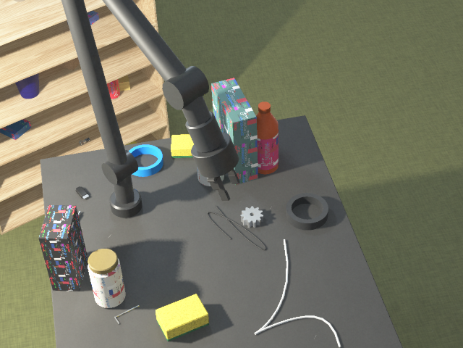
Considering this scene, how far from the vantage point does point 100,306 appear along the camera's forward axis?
2019mm

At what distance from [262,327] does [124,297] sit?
31.5cm

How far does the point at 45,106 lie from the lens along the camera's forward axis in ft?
9.800

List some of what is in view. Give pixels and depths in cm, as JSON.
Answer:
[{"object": "gear", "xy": [252, 217], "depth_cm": 217.0}, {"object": "sponge", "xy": [182, 317], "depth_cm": 194.0}]

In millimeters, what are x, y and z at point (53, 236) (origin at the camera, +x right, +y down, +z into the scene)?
(-378, 133, 1935)

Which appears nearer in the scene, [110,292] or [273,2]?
[110,292]

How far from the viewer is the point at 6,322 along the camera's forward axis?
2.917m

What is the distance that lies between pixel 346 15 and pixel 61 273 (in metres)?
2.438

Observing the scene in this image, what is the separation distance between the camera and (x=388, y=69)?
379.1cm

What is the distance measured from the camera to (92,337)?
1959 millimetres

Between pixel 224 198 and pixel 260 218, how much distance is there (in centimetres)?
39.6

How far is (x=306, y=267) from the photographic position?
6.813 feet

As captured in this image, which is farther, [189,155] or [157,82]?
[157,82]

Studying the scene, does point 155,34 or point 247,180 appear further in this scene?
point 247,180

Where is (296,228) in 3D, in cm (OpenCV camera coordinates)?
(15.4, 13.0, 216.4)

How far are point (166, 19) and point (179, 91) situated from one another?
2547 mm

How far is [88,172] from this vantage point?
233.2 cm

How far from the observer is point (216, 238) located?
2.152m
